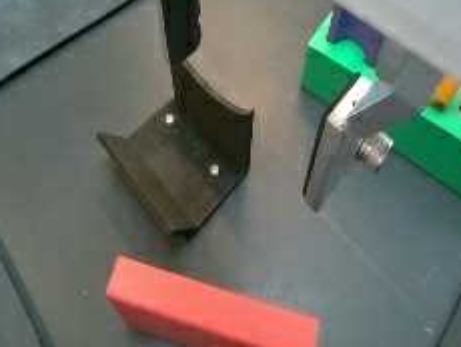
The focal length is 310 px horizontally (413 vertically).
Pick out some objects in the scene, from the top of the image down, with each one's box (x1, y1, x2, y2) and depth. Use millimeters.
- purple block: [327, 6, 383, 66]; 355 mm
- black plastic holder: [98, 62, 255, 235]; 347 mm

